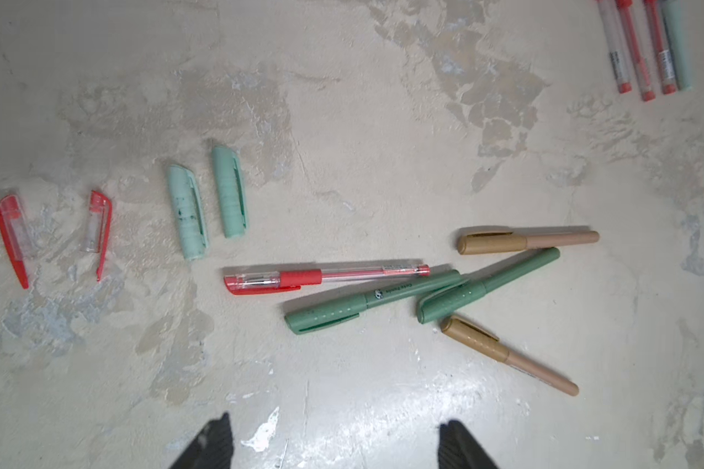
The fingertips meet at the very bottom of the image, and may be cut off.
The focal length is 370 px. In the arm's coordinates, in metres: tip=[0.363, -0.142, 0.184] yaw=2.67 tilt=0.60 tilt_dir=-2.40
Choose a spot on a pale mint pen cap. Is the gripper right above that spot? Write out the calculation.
Pale mint pen cap: at (225, 157)
Where the gripper would land: (273, 332)
Gap right in the image ≈ -0.035 m
Gap up in the image ≈ 0.110 m
Image right, in the arm's axes = (cos(yaw), sin(yaw)) = (cos(2.67), sin(2.67)) = (-0.891, 0.454)
Image up, in the arm's axes = (-sin(yaw), cos(yaw)) = (-0.454, -0.891)
Move = gap right × image right + gap up × image up = -0.035 × (-0.891, 0.454) + 0.110 × (-0.454, -0.891) = (-0.019, -0.114) m
Target = tip + move = (0.363, -0.142) + (-0.019, -0.114) = (0.344, -0.256) m
Length of the move = √((-0.019)² + (-0.114)²) = 0.116 m
Lined up (within 0.02 m)? 0.116 ≥ 0.02, so no
